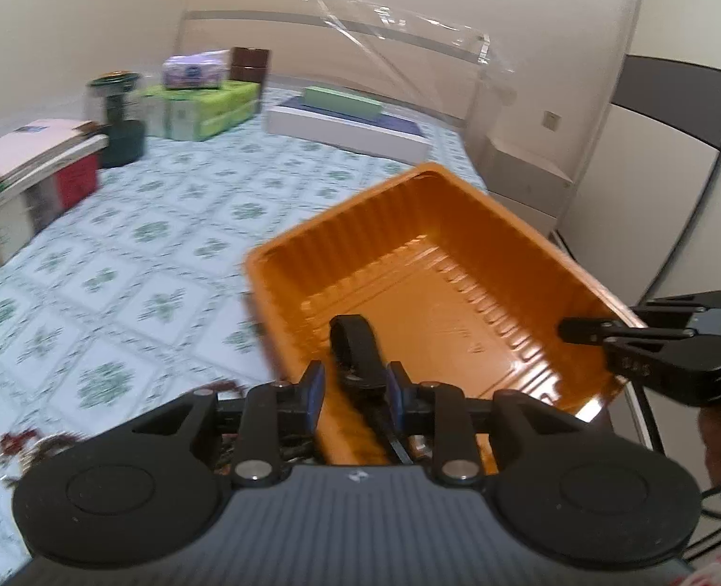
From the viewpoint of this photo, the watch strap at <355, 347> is 25.3 centimeters away.
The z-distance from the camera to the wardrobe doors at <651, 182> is 96.3 centimeters.
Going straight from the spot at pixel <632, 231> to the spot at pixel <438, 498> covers 149.0 centimeters.
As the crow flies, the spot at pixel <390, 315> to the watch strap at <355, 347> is 6.3 centimeters.
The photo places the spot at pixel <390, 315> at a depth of 30.5 centimeters.
